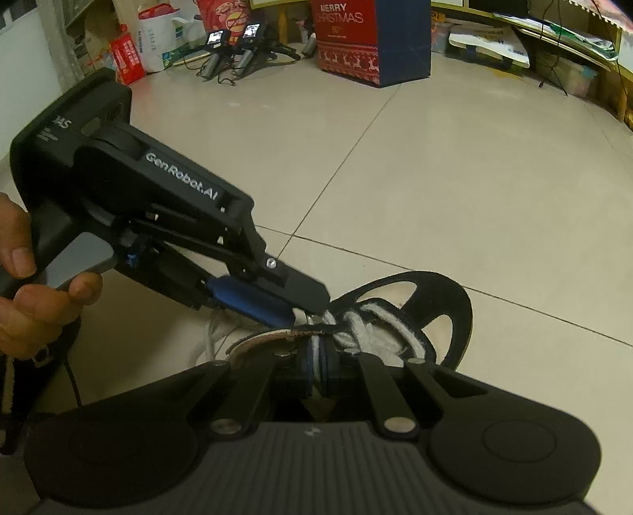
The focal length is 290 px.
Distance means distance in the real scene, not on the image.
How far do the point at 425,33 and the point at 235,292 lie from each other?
2.278 ft

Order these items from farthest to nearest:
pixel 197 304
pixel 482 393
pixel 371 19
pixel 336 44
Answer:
pixel 336 44
pixel 371 19
pixel 197 304
pixel 482 393

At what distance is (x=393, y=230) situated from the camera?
0.29 metres

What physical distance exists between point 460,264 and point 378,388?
0.23m

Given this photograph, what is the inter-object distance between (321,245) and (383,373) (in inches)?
8.57

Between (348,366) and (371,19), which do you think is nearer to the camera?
(348,366)

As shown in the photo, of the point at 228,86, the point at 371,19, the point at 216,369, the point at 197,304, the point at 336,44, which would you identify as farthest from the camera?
the point at 228,86

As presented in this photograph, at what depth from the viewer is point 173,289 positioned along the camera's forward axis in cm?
17.5

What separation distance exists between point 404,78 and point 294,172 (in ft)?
1.37

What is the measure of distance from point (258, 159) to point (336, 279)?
24.2 cm

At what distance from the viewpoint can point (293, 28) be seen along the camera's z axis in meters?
0.90

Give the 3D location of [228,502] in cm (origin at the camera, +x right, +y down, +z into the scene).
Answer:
(-1.3, 3.6, 3.4)

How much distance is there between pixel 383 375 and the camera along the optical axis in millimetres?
81

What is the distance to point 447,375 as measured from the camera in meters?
0.07

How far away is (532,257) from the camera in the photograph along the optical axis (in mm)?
251

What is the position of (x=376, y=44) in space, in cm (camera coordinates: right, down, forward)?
(12.7, -45.1, 45.9)

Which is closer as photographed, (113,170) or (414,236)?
(113,170)

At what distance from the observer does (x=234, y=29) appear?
937 millimetres

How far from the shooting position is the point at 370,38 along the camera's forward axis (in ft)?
1.50

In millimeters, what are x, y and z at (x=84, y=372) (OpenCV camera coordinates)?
(-247, 113, 230)

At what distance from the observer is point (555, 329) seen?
0.660 feet

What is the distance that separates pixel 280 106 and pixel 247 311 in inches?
19.25

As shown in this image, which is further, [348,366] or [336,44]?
[336,44]
